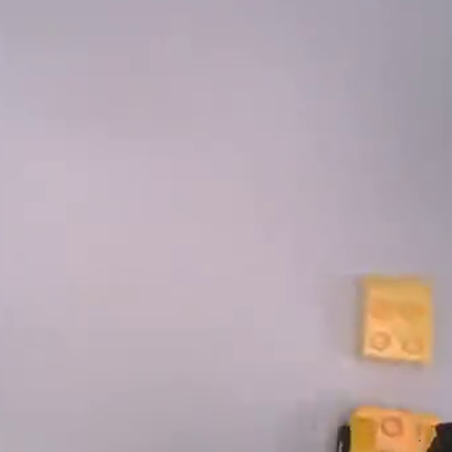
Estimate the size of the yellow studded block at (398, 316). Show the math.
Physical size ≈ 4.3 cm
Opposite edges: (397, 359), (399, 277)
Apparent size = √((399 - 397)² + (359 - 277)²) = 82 px
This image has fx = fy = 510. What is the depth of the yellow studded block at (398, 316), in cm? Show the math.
Distance from the camera = focal length · physical size / apparent size = 510 · 4.3 / 82 = 26.7 cm
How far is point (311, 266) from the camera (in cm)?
29.4
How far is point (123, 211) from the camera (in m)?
0.325
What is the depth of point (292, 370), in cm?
27.8
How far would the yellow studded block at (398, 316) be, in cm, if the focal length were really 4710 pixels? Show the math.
Distance from the camera = focal length · physical size / apparent size = 4710 · 4.3 / 82 = 247.0 cm
